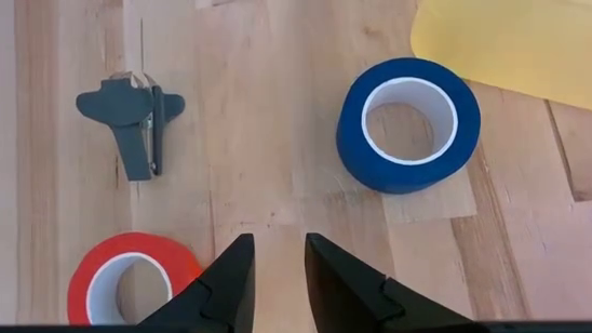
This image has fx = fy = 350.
3D dist the blue tape roll at (x=411, y=81) to the red tape roll at (x=130, y=248) (cm) ... 15.3
the blue tape roll at (x=411, y=81) - width (cm) ... 6.1
